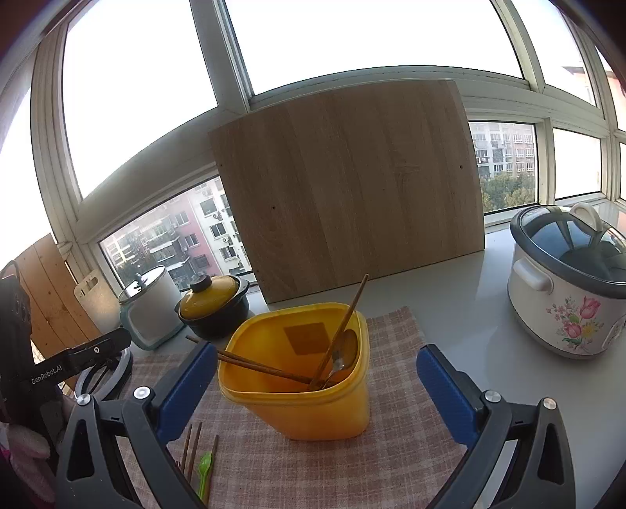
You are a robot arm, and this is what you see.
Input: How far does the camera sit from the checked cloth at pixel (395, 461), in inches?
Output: About 7.8 in.
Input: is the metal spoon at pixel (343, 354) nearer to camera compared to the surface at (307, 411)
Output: no
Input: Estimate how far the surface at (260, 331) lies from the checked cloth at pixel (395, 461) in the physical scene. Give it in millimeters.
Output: Roughly 225 mm in a straight line.
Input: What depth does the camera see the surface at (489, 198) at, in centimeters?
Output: It's about 56.4 cm away.
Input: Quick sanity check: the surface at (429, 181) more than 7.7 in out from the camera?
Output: yes
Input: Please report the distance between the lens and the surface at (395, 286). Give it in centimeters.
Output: Roughly 47.9 cm.
